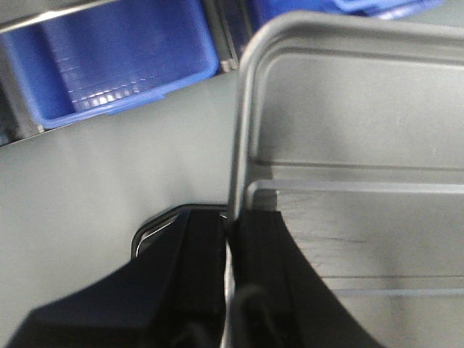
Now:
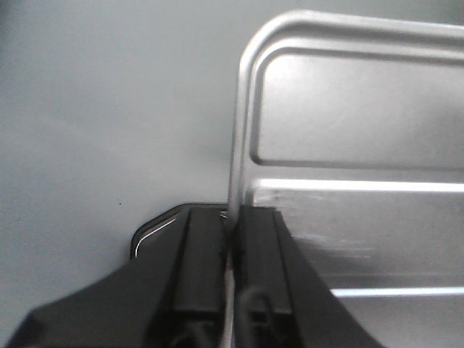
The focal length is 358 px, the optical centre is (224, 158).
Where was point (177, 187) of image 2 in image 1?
[177, 188]
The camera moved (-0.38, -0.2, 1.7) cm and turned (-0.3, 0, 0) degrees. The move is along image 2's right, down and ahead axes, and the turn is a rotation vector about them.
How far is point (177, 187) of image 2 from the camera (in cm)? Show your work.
Match in image 1: (177, 188)
Lens distortion: small
Corrected for the turn = (177, 188) rotated by (0.3, 0, 0) degrees = (177, 186)
Parallax in y = 186 − 187 = -1 px, too small to triangulate
Depth ≈ 96.7 cm
